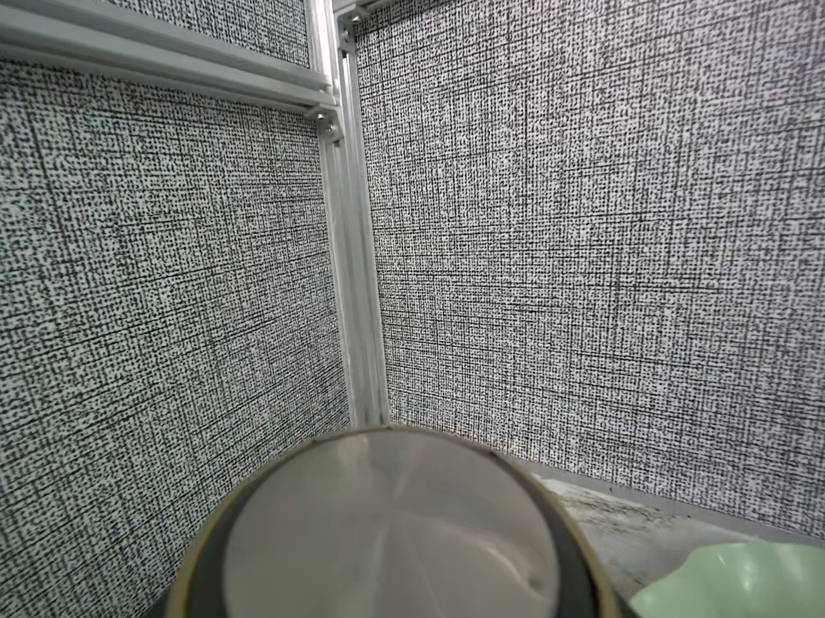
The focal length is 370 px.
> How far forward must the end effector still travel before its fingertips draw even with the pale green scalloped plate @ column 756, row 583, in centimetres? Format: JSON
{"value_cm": 5.3}
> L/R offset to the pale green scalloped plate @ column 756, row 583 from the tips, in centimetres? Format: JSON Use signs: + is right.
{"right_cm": 20.9}
